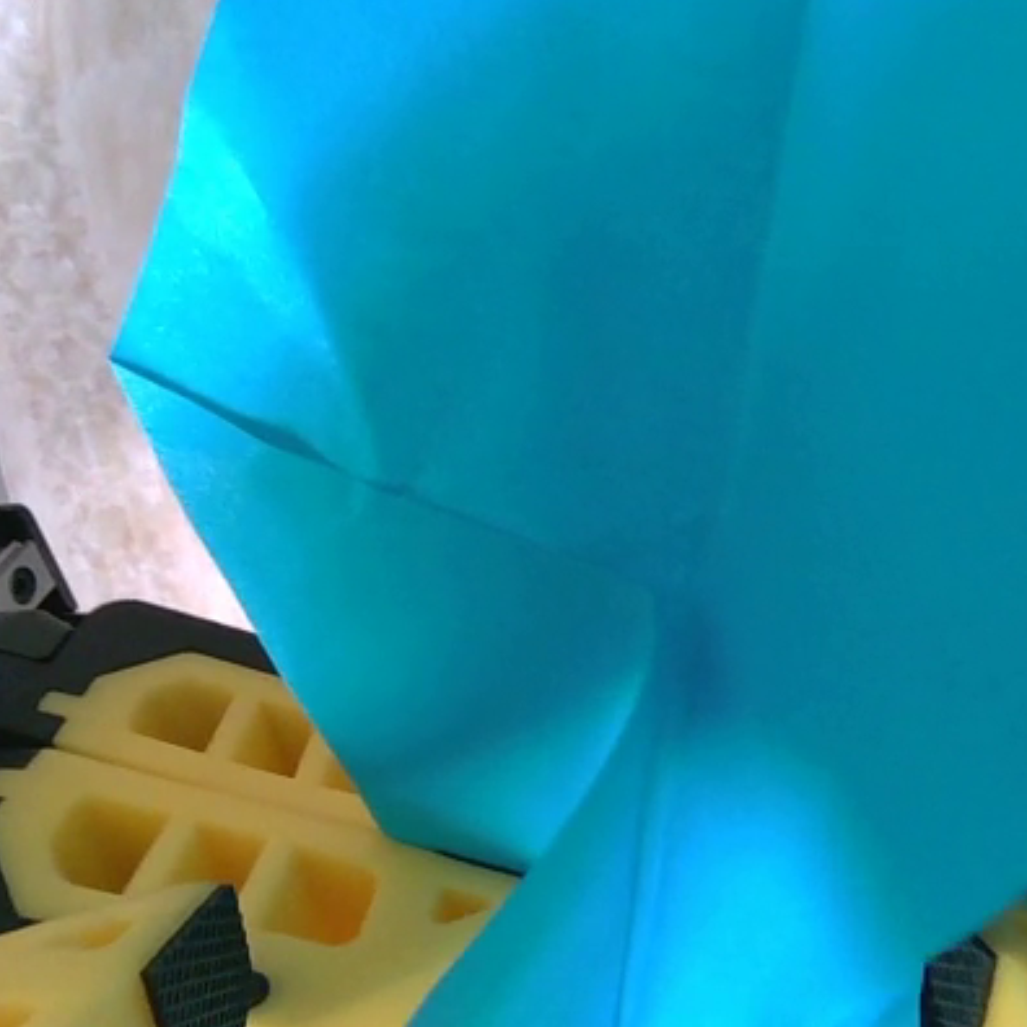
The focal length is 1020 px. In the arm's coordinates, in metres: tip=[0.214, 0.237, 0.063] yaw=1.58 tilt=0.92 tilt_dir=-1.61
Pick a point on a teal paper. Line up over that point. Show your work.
Teal paper: at (761, 392)
Where the gripper would land: (575, 933)
Error right in the image ≈ 0.008 m
Error up in the image ≈ 0.050 m
Image right, in the arm's axes = (cos(yaw), sin(yaw)) = (cos(1.58), sin(1.58)) = (-0.009, 1.000)
Image up, in the arm's axes = (-sin(yaw), cos(yaw)) = (-1.000, -0.009)
Move = error right × image right + error up × image up = 0.008 × (-0.009, 1.000) + 0.050 × (-1.000, -0.009) = (-0.050, 0.008) m
Target = tip + move = (0.214, 0.237) + (-0.050, 0.008) = (0.164, 0.245) m
Length of the move = √((-0.050)² + 0.008²) = 0.051 m
Already lined up (within 0.02 m)? 0.051 ≥ 0.02, so no
